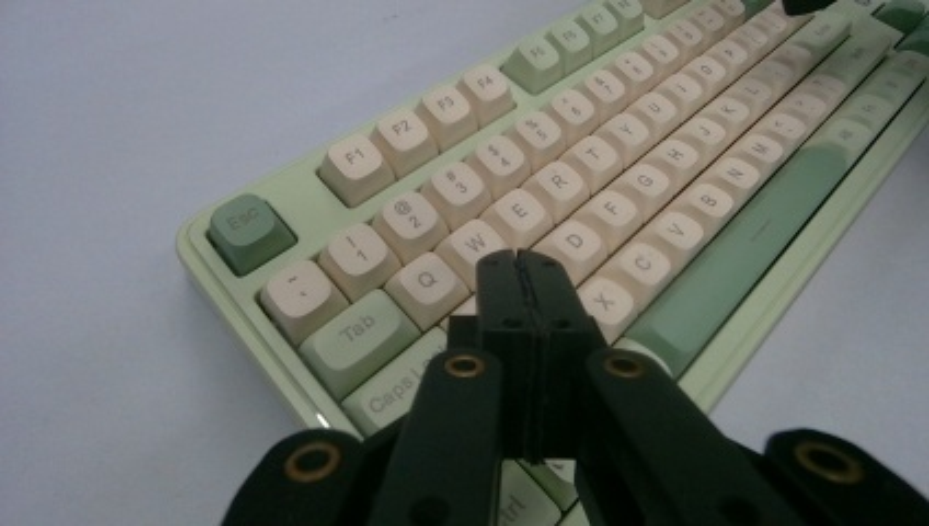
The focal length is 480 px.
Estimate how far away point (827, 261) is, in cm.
18.3
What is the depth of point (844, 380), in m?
0.157
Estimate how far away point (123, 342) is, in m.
0.151
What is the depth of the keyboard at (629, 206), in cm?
16.7
